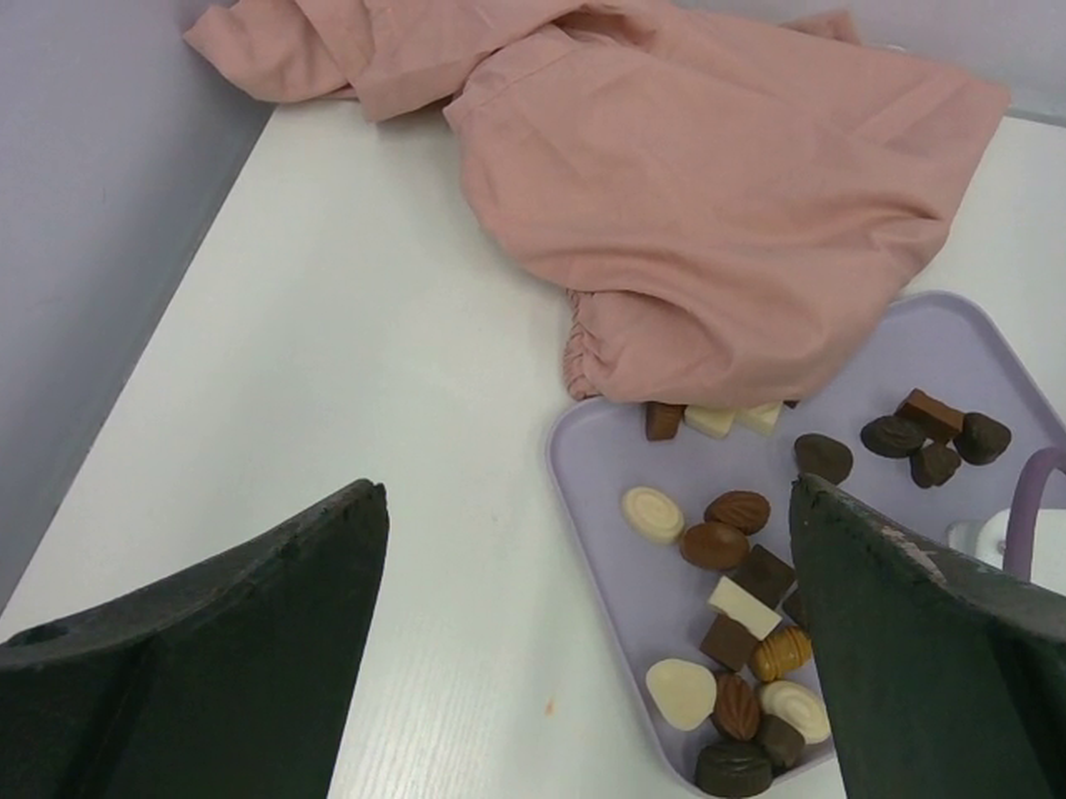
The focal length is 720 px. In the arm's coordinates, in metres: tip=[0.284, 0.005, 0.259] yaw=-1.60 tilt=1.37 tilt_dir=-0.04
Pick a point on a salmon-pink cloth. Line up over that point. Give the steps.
Salmon-pink cloth: pixel (718, 162)
Where the gripper would land: (564, 664)
Gap right in the picture ≈ 0.093 m
Gap up in the picture ≈ 0.298 m
Picture right, in the arm's axes = (cos(yaw), sin(yaw)) = (cos(-1.60), sin(-1.60)) = (-0.029, -1.000)
Picture up, in the arm's axes = (-sin(yaw), cos(yaw)) = (1.000, -0.029)
Move = gap right × picture right + gap up × picture up = 0.093 × (-0.029, -1.000) + 0.298 × (1.000, -0.029) = (0.295, -0.102) m
Target = tip + move = (0.284, 0.005) + (0.295, -0.102) = (0.579, -0.097) m
Distance to move = √(0.295² + (-0.102)²) = 0.312 m
Lined up before the move (within 0.02 m)? 0.312 ≥ 0.02, so no
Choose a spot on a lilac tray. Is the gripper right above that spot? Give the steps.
Lilac tray: pixel (935, 350)
Where the gripper would land: (564, 664)
Gap right in the picture ≈ 0.237 m
Gap up in the picture ≈ 0.192 m
Picture right, in the arm's axes = (cos(yaw), sin(yaw)) = (cos(-1.60), sin(-1.60)) = (-0.029, -1.000)
Picture up, in the arm's axes = (-sin(yaw), cos(yaw)) = (1.000, -0.029)
Move = gap right × picture right + gap up × picture up = 0.237 × (-0.029, -1.000) + 0.192 × (1.000, -0.029) = (0.185, -0.243) m
Target = tip + move = (0.284, 0.005) + (0.185, -0.243) = (0.469, -0.238) m
Distance to move = √(0.185² + (-0.243)²) = 0.305 m
Lined up (within 0.02 m)? 0.305 ≥ 0.02, so no
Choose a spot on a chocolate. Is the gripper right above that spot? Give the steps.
Chocolate: pixel (733, 764)
Where the gripper would land: (564, 664)
Gap right in the picture ≈ 0.078 m
Gap up in the picture ≈ -0.048 m
Picture right, in the arm's axes = (cos(yaw), sin(yaw)) = (cos(-1.60), sin(-1.60)) = (-0.029, -1.000)
Picture up, in the arm's axes = (-sin(yaw), cos(yaw)) = (1.000, -0.029)
Move = gap right × picture right + gap up × picture up = 0.078 × (-0.029, -1.000) + (-0.048) × (1.000, -0.029) = (-0.050, -0.077) m
Target = tip + move = (0.284, 0.005) + (-0.050, -0.077) = (0.234, -0.072) m
Distance to move = √((-0.050)² + (-0.077)²) = 0.092 m
Lined up (within 0.02 m)? 0.092 ≥ 0.02, so no
